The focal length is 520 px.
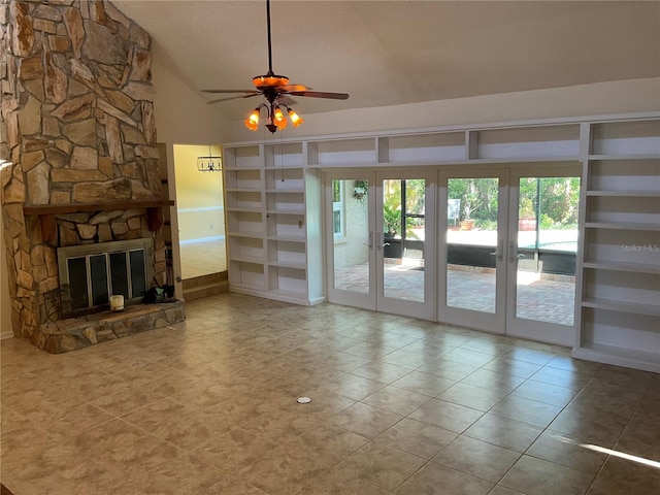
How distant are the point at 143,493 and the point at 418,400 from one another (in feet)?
7.13

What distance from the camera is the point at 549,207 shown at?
5457 millimetres

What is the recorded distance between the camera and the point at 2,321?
19.8ft

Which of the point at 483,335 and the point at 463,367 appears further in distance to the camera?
the point at 483,335

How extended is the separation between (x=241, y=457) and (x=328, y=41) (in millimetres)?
4162

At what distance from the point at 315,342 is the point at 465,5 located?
11.9 ft

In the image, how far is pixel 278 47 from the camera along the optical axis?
5.86 m

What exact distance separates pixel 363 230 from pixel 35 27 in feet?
14.3

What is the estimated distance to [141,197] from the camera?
256 inches

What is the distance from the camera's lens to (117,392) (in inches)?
179

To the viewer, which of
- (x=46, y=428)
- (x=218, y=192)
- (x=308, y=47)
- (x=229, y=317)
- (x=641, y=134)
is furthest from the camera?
(x=218, y=192)

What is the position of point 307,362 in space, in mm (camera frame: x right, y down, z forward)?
(-219, 1137, 5168)

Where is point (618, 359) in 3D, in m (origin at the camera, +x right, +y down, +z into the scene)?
(2.71, 1.05, 4.91)

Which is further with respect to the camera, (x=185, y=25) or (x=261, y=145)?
(x=261, y=145)

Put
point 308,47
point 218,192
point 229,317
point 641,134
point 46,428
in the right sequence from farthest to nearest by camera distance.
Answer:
1. point 218,192
2. point 229,317
3. point 308,47
4. point 641,134
5. point 46,428

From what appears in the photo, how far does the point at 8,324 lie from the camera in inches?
240

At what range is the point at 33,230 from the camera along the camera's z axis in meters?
5.59

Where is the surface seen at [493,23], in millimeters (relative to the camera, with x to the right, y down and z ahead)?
(1440, -1977, 4605)

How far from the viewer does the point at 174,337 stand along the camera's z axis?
6.02 m

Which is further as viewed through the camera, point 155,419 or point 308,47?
point 308,47

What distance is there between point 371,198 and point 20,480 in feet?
15.8

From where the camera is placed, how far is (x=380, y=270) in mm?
6879

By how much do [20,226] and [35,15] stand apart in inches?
87.1
